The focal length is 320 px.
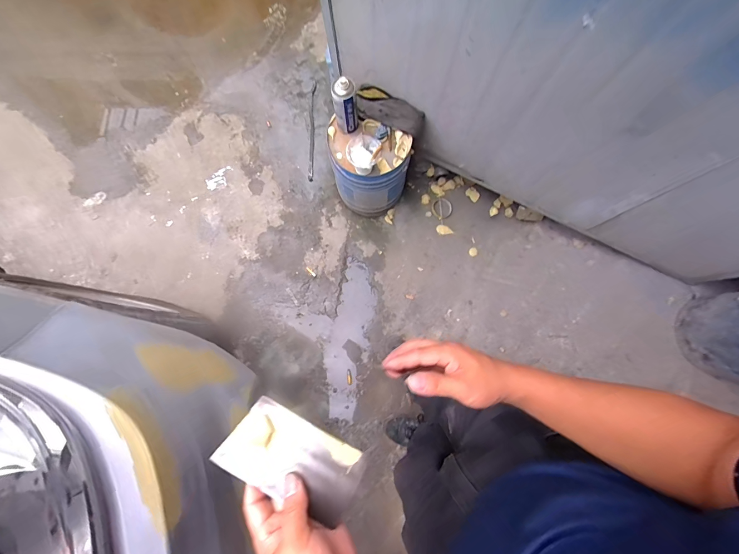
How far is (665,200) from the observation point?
885 mm

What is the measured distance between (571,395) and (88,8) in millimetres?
2412

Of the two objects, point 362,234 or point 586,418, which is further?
point 362,234

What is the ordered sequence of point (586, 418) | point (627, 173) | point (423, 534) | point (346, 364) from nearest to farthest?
1. point (586, 418)
2. point (423, 534)
3. point (627, 173)
4. point (346, 364)

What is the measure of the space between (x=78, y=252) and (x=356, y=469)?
1547mm

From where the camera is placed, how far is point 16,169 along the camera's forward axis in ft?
4.496

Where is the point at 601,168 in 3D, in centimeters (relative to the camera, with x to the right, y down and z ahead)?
(65.9, -30.8, 90.3)

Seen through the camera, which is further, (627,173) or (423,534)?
(627,173)

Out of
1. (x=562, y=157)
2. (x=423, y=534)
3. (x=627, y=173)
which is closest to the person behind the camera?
(x=423, y=534)

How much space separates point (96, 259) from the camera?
1.286m

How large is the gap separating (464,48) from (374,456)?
127.8cm

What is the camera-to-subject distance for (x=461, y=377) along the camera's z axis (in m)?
0.343

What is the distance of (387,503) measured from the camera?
3.760ft

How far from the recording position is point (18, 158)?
138.0 centimetres

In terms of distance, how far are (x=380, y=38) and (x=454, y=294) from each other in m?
0.879

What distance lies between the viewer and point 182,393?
1.684 ft

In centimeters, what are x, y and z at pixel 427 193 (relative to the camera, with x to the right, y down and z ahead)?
(24.5, -35.6, 135.0)

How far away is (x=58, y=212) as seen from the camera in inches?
51.77

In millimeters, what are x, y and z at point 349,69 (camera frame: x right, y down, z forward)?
(-61, -622, 953)

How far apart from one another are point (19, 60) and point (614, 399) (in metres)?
2.471

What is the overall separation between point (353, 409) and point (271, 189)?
3.092 ft

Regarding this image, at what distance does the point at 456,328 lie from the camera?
126.0 cm
